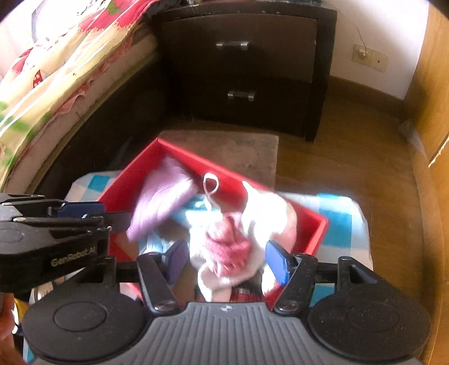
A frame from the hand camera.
the pink knit at x=226, y=246 width across (m)	0.05
the dark nightstand at x=251, y=62 or the red box at x=120, y=196 in front	red box
the pink knit at x=226, y=246 camera depth (m)	0.22
